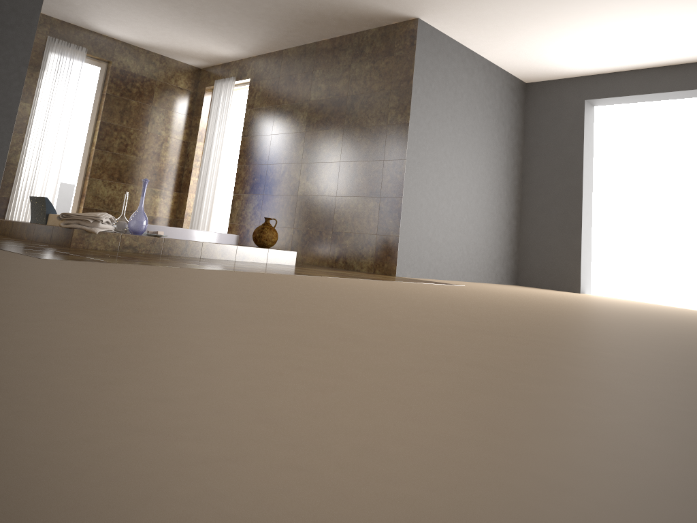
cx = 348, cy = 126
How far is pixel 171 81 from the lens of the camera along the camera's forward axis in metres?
8.06

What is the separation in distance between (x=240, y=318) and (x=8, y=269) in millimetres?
992

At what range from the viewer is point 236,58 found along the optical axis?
7759 mm

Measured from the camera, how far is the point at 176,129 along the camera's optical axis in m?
8.07

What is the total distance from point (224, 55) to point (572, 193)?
15.1 ft

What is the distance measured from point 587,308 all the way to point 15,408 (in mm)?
3401

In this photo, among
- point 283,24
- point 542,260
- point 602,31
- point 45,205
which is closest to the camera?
point 45,205

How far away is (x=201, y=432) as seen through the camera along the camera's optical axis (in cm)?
50

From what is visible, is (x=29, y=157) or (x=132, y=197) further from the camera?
(x=132, y=197)

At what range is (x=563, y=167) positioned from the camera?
690 centimetres

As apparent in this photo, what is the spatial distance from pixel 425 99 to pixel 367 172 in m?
0.93

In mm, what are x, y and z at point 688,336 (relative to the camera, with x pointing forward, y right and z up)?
(2100, 1214, -751)

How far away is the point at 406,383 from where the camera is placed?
783 mm

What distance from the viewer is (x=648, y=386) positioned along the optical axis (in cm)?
97

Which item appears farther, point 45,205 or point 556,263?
point 556,263

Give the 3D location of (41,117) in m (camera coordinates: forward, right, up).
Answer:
(6.79, -3.54, 0.10)

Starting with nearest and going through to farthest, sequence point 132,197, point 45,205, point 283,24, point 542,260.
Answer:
1. point 45,205
2. point 283,24
3. point 542,260
4. point 132,197

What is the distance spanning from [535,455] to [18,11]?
3359 mm

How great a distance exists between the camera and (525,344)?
136 centimetres

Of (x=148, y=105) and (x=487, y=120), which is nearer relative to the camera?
(x=487, y=120)

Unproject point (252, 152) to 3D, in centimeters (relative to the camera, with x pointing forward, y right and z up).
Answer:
(715, -116, -32)

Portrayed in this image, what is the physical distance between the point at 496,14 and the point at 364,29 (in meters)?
1.43

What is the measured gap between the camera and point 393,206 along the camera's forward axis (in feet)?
18.1
